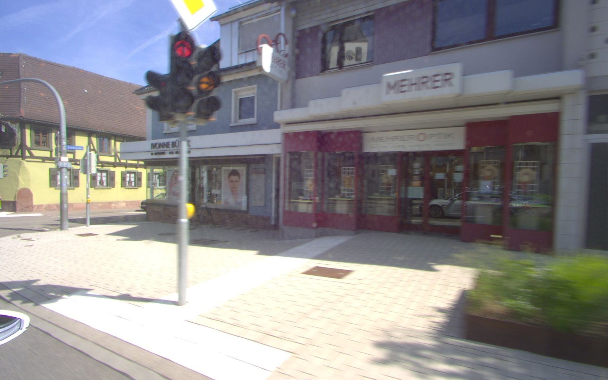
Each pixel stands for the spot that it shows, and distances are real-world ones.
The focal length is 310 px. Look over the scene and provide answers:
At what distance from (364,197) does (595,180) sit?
471cm

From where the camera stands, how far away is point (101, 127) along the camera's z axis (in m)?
27.2

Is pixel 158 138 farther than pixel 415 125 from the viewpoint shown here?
No

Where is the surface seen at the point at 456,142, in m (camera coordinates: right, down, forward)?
(3.40, -1.15, 6.95)

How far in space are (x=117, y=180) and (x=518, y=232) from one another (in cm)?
3104

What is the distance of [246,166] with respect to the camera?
12.7 meters

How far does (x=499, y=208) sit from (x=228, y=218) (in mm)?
9971

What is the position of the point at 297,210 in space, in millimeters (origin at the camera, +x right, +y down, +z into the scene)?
(-216, 427, 9250)

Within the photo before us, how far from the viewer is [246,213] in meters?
12.8

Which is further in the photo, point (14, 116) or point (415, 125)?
point (14, 116)

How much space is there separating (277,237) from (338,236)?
6.21ft

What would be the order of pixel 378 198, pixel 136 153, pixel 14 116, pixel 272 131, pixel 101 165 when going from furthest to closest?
pixel 101 165
pixel 14 116
pixel 136 153
pixel 272 131
pixel 378 198

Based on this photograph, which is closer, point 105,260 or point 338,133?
point 105,260

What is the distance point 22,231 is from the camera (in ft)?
41.6

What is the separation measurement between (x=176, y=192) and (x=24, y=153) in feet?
51.0

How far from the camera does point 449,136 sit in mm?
7032

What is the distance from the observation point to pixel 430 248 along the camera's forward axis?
654 cm

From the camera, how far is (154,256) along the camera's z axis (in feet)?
23.3

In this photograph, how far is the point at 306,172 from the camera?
888 centimetres

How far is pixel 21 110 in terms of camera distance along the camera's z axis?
22.7 m

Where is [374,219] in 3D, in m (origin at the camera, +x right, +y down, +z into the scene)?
(1.90, 0.62, 8.38)

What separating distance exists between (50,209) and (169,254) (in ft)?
73.3

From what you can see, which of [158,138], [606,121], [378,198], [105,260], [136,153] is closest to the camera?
[158,138]
